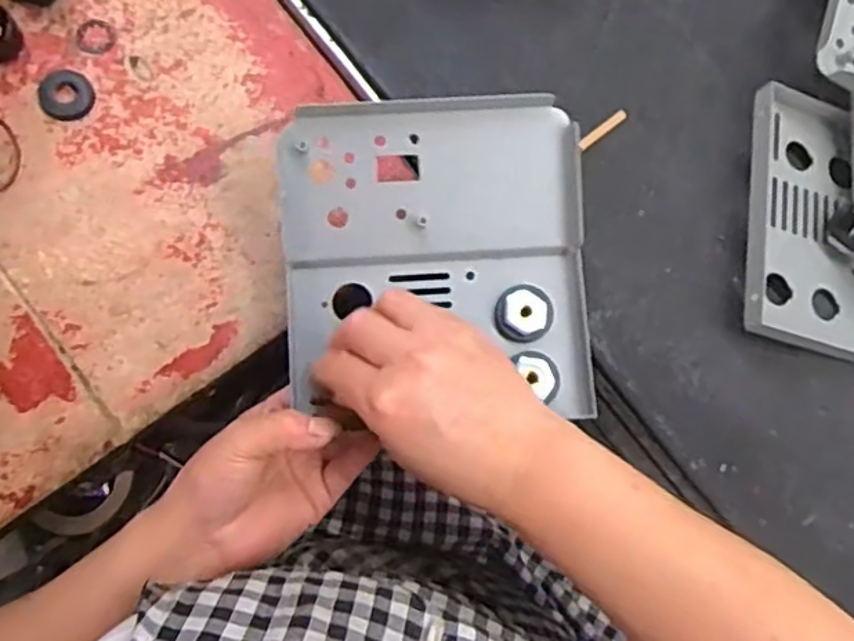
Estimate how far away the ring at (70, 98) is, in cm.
47.1
